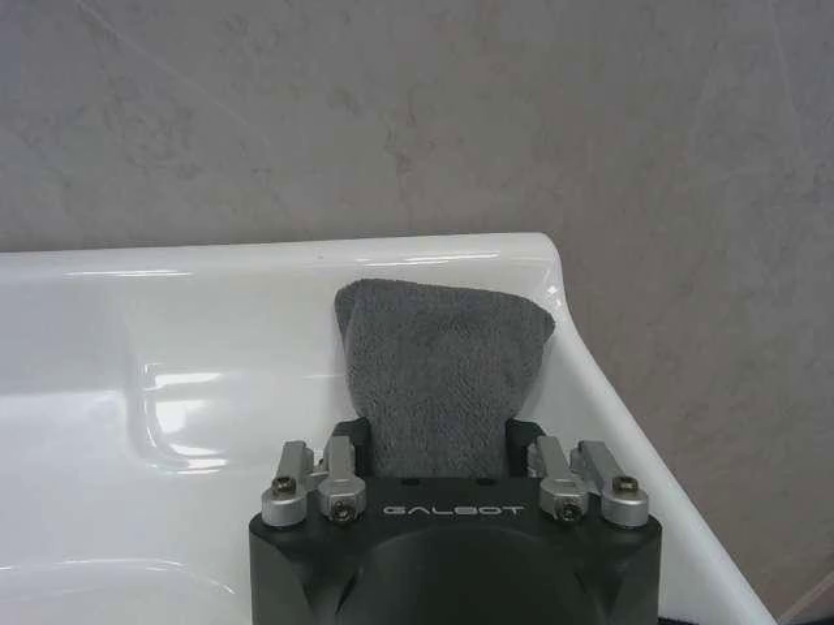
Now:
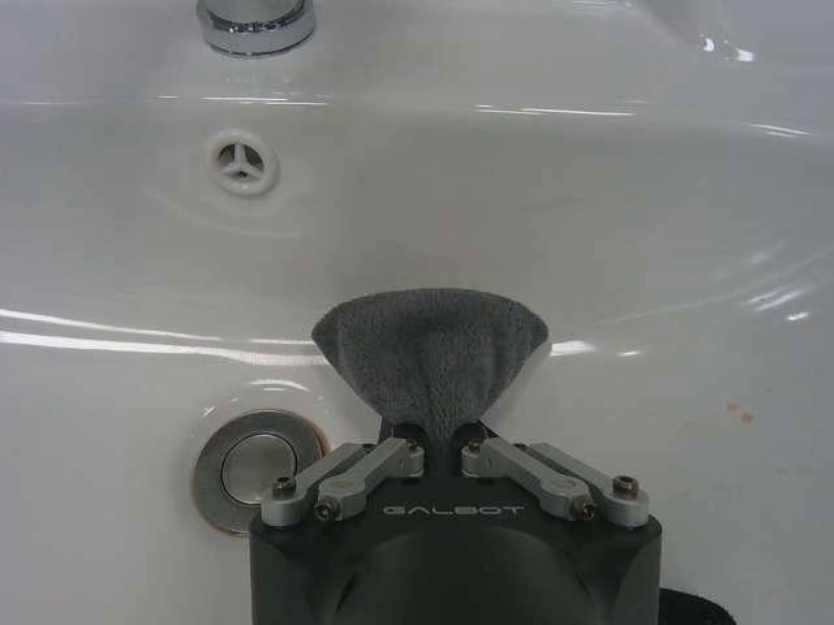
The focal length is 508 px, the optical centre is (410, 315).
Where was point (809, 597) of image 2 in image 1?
out of view
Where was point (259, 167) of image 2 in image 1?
out of view
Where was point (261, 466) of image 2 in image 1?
out of view
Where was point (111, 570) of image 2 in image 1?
out of view
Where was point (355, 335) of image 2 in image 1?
moved
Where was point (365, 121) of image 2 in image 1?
out of view
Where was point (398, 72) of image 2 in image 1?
out of view
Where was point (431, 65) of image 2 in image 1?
out of view
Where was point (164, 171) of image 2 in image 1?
out of view
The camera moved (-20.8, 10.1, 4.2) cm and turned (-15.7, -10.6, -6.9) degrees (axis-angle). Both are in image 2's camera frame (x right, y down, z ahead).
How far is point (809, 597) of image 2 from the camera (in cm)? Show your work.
In image 1: out of view, so can't triangulate
Depth by eye: about 20.1 cm
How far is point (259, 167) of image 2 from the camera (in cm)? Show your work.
In image 1: out of view, so can't triangulate
Depth by eye: about 20.3 cm
